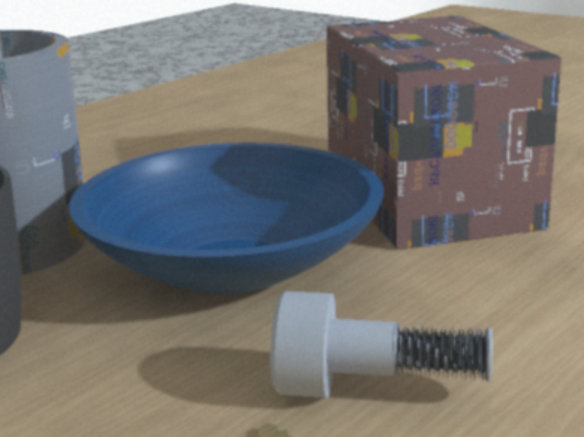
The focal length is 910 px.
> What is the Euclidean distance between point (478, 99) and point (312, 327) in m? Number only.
0.14
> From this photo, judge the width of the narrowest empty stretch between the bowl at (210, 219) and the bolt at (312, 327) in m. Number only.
0.02
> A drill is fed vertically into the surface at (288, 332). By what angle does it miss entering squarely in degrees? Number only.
49
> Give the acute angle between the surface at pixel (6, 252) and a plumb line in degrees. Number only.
3
